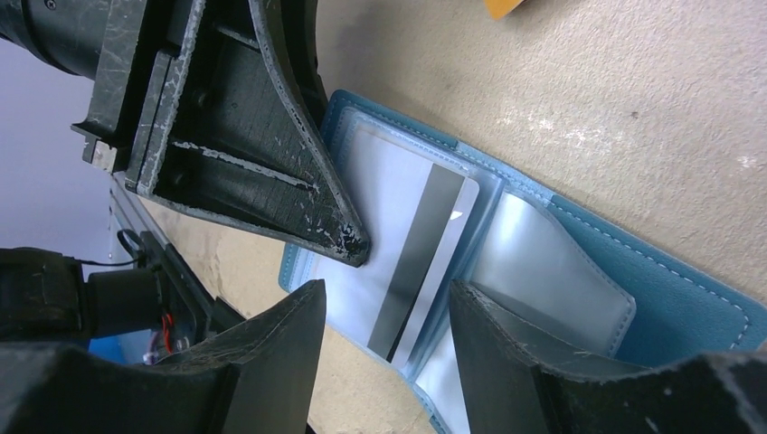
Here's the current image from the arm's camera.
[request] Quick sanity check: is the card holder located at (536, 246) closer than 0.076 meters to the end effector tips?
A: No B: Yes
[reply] B: Yes
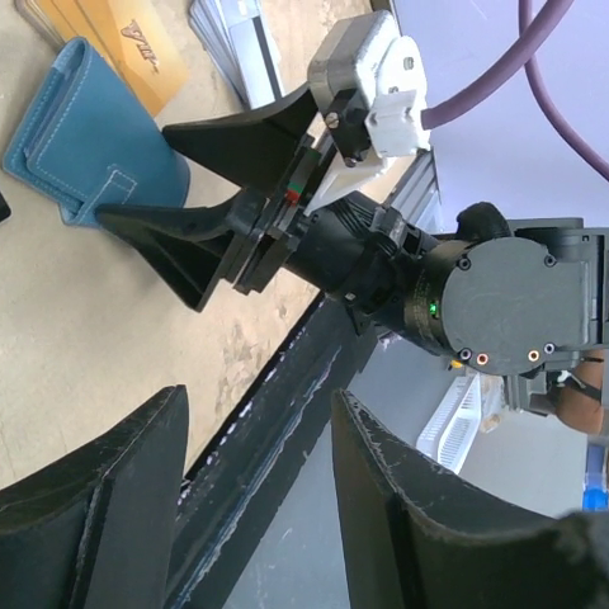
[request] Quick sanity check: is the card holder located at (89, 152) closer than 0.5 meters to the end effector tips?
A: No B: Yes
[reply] B: Yes
